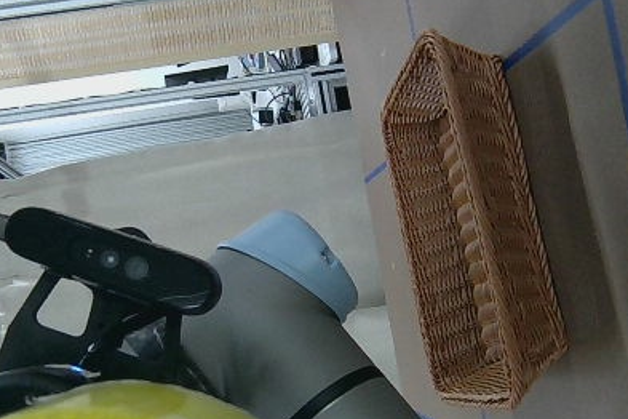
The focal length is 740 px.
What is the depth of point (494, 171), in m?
0.630
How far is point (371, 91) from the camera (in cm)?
113.6
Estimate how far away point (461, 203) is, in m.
0.809
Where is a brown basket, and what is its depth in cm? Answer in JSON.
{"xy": [512, 349], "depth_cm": 59.6}
